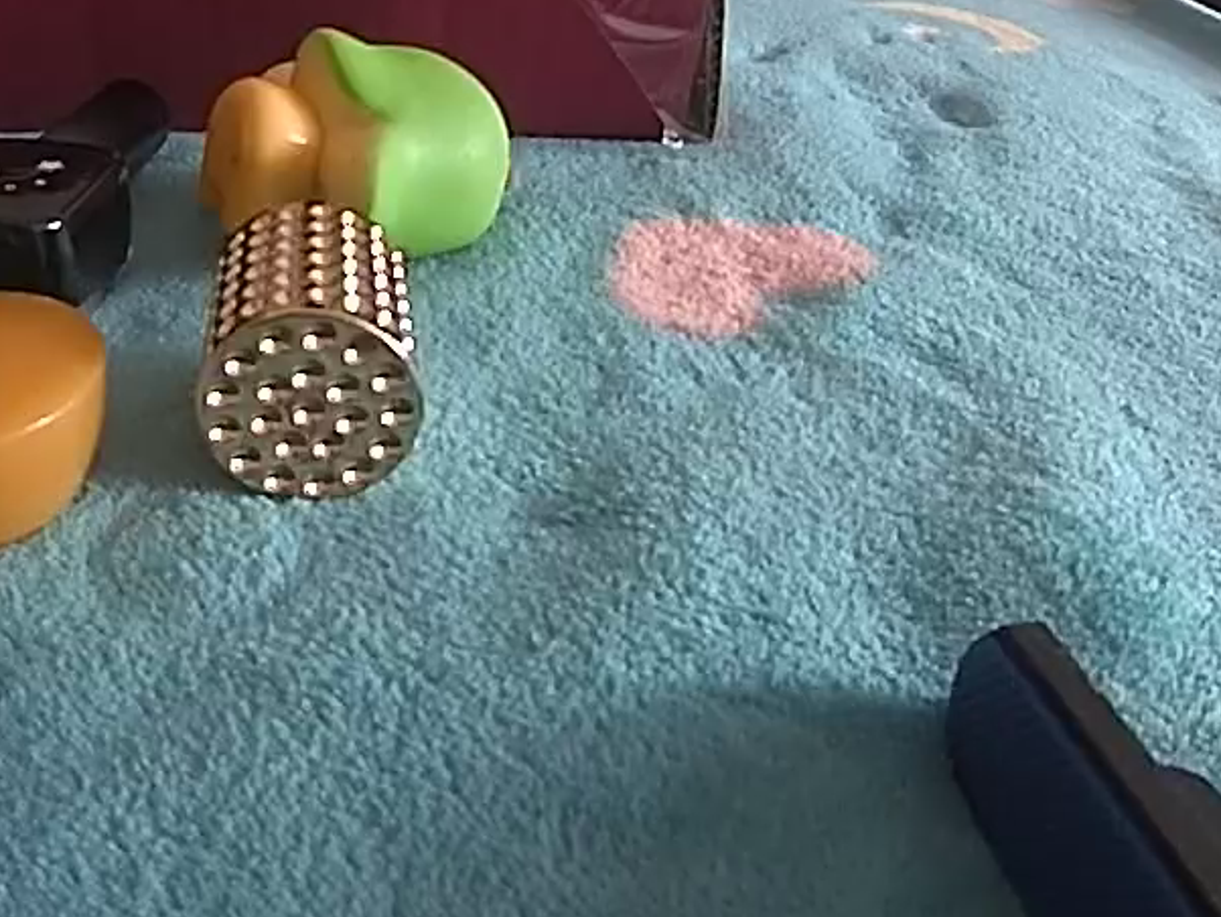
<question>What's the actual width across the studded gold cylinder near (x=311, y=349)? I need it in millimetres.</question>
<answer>22 millimetres</answer>
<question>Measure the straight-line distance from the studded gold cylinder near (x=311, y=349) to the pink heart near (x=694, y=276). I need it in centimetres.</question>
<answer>8.4 centimetres</answer>
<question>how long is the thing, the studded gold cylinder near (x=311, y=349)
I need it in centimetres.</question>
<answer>3.6 centimetres</answer>
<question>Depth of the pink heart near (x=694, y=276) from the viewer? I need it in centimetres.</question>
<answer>19.7 centimetres</answer>
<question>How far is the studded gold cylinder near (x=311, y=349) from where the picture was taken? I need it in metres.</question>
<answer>0.134 metres</answer>
